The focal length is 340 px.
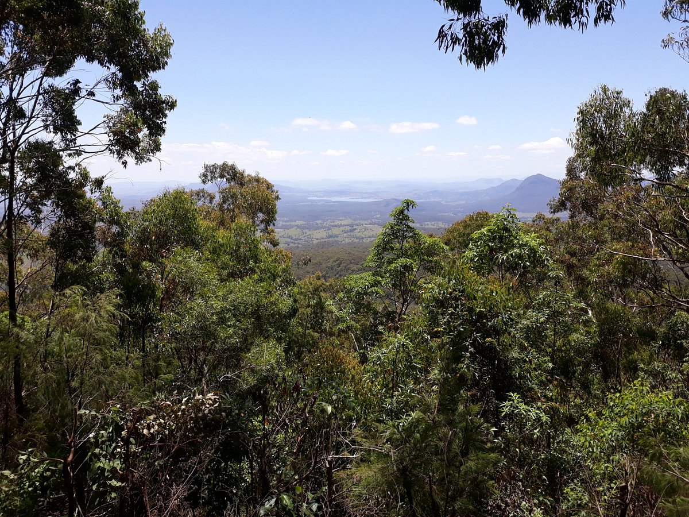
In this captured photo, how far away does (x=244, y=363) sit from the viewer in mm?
6734

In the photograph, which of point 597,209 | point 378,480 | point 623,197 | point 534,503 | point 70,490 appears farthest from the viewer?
point 597,209

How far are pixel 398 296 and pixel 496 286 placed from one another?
15.8 ft

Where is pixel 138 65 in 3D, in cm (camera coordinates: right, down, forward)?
(-492, -460, 812)

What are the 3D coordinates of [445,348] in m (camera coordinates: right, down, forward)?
(1.51, 1.34, 5.05)

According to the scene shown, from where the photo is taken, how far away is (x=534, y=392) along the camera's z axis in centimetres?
543

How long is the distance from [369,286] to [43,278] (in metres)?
9.24

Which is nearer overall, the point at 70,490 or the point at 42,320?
the point at 70,490

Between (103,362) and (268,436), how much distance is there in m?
4.54

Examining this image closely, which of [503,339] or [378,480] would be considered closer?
[378,480]

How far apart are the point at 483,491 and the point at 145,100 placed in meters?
10.8

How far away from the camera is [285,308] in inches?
343

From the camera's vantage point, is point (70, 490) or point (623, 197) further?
point (623, 197)

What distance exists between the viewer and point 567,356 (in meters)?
8.34

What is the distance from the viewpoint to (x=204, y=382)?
3.67 m

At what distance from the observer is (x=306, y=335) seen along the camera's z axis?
41.6 feet

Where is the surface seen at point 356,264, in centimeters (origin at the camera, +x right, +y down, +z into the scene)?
(260, 133, 7512)

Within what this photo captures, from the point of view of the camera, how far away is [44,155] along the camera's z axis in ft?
24.0

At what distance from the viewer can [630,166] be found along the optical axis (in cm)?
911

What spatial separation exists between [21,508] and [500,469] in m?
5.00

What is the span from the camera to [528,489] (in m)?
4.75

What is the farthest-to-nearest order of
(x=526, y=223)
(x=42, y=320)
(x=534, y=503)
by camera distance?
(x=526, y=223) > (x=42, y=320) > (x=534, y=503)

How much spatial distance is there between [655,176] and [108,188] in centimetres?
1517
